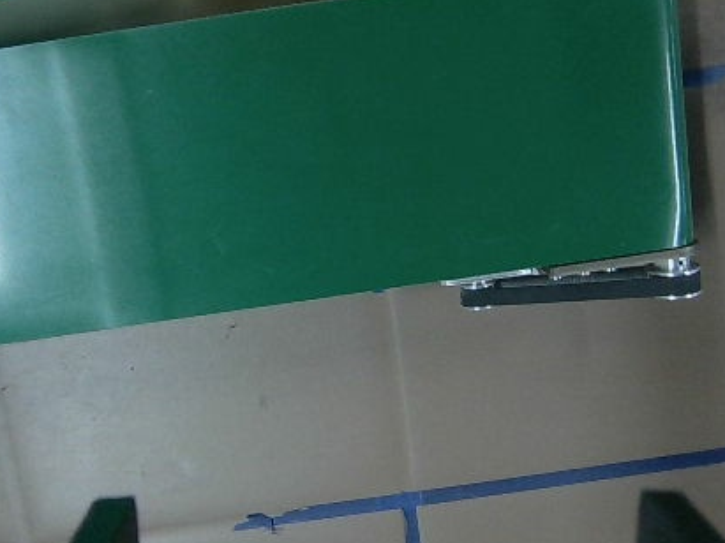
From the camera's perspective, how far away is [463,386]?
1.695 ft

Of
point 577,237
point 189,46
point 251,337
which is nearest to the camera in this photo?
point 189,46

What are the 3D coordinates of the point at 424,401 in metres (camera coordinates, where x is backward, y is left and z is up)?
(-0.517, -0.038, -0.080)

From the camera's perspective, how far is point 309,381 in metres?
0.510

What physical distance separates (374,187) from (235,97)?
0.271 ft

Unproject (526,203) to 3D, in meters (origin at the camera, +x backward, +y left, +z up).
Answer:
(-0.416, -0.083, 0.035)

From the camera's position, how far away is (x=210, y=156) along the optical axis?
15.83 inches

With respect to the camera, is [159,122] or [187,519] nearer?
[159,122]

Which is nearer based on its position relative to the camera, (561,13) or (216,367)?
(561,13)

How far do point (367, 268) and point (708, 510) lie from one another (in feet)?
0.978

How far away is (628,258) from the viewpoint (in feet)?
1.401

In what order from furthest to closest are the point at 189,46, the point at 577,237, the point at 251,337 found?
the point at 251,337 → the point at 577,237 → the point at 189,46

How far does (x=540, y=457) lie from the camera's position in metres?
0.531

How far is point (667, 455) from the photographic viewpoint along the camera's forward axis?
0.536m

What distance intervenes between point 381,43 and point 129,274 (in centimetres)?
17.3

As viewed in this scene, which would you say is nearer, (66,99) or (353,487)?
(66,99)

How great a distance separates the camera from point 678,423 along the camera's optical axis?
53.1cm

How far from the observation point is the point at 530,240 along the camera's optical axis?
0.421m

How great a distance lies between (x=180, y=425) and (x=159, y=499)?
0.171 feet

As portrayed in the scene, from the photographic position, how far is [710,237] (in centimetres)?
50.3

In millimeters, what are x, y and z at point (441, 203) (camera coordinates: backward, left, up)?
(-414, -40, 35)

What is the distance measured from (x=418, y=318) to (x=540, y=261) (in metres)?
0.104
